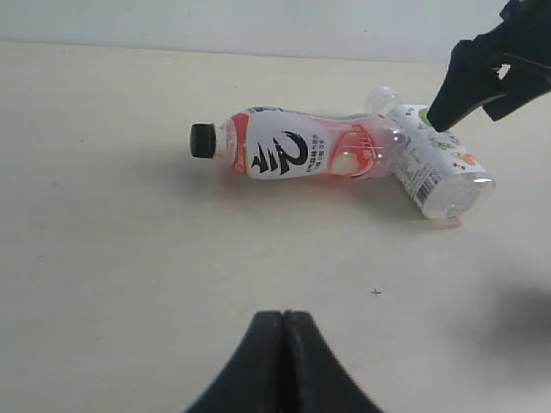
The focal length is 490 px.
open gripper how much for the bottle at 265,141?
Answer: 5.9 cm
What would a ruler say the bottle at 265,141 is, lengthwise?
Answer: 21.0 cm
What's the distance from my viewpoint to the bottle at 265,141?
Answer: 42.5 cm
